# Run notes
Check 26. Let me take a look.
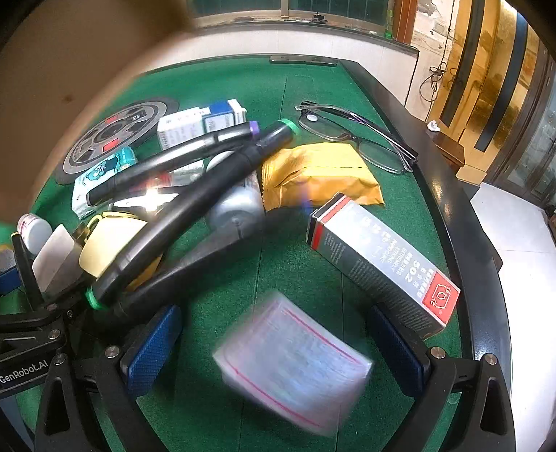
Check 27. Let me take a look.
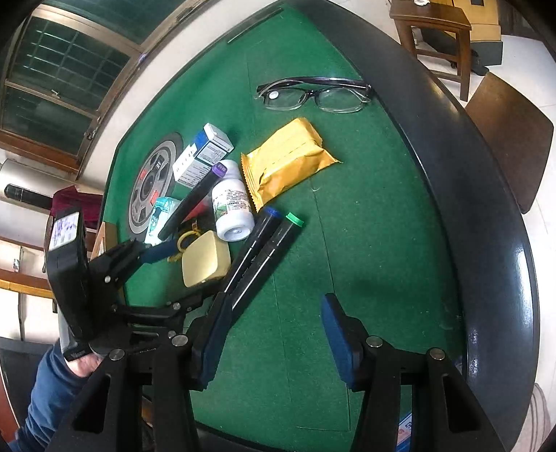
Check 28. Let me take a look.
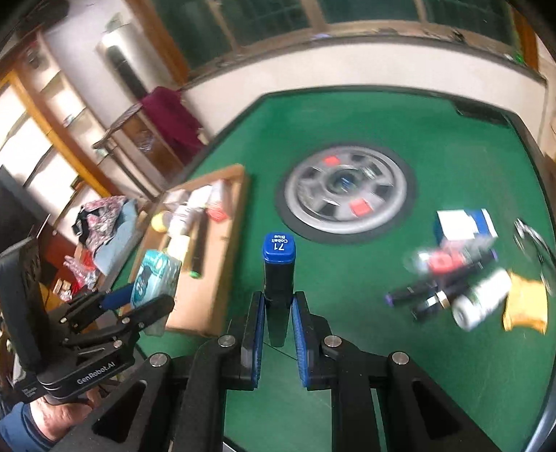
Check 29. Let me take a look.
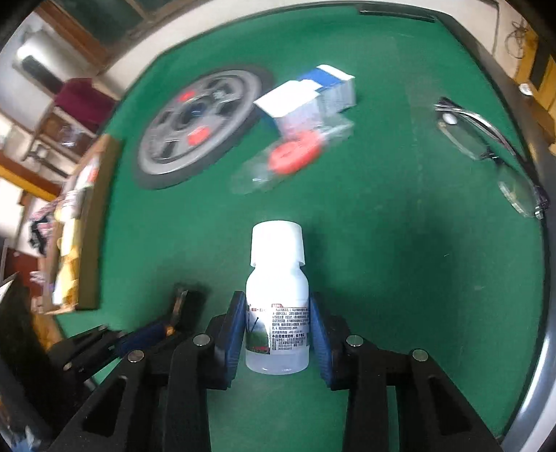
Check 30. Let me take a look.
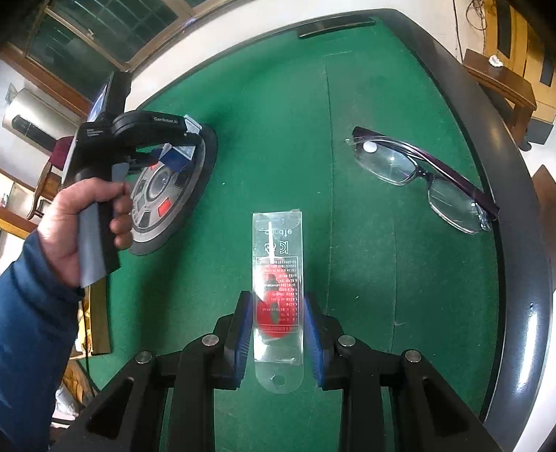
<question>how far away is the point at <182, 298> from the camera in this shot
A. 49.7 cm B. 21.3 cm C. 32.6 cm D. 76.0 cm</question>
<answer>B</answer>
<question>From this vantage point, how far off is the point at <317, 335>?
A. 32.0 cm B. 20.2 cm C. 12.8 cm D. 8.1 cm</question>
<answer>D</answer>
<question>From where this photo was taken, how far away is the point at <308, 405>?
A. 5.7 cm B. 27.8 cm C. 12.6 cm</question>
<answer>C</answer>
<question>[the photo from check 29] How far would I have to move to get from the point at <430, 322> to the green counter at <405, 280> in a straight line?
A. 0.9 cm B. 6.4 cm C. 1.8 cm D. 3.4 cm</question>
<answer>D</answer>
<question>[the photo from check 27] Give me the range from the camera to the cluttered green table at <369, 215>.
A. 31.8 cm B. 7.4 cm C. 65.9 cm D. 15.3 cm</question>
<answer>D</answer>
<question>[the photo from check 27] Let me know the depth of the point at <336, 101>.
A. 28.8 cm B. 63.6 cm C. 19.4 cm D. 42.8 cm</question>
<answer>C</answer>
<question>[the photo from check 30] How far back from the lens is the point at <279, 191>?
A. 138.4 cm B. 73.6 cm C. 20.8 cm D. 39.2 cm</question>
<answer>C</answer>
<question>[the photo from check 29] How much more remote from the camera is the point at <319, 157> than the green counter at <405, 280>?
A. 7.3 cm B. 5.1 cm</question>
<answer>B</answer>
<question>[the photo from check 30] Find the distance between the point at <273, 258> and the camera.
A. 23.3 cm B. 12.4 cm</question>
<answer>B</answer>
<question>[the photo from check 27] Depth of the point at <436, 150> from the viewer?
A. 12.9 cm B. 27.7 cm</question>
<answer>A</answer>
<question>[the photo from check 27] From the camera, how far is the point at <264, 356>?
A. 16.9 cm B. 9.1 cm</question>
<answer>A</answer>
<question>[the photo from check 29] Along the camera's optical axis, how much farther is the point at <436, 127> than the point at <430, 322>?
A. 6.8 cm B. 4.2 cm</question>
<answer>B</answer>
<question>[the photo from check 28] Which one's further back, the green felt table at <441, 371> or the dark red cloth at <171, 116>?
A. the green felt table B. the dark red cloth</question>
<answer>B</answer>
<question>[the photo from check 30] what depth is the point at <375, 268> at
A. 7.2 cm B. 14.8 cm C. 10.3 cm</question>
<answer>B</answer>
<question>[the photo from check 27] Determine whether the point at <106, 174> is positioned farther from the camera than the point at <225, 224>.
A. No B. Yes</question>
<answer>B</answer>
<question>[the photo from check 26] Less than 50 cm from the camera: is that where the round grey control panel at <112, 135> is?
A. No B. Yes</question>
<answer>B</answer>
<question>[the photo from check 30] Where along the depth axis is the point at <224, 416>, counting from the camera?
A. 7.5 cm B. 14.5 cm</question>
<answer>B</answer>
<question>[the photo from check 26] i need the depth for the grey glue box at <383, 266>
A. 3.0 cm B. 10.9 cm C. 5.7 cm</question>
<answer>B</answer>
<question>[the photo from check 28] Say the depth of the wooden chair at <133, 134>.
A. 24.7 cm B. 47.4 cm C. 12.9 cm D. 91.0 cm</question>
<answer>D</answer>
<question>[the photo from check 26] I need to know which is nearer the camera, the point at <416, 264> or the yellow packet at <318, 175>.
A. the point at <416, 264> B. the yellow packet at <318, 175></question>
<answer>A</answer>
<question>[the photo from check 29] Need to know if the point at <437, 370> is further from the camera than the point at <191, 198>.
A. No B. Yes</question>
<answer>A</answer>
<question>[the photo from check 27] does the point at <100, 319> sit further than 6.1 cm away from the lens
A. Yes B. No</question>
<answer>A</answer>
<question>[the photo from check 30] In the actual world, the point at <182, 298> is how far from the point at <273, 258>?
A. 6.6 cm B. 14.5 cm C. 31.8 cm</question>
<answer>B</answer>
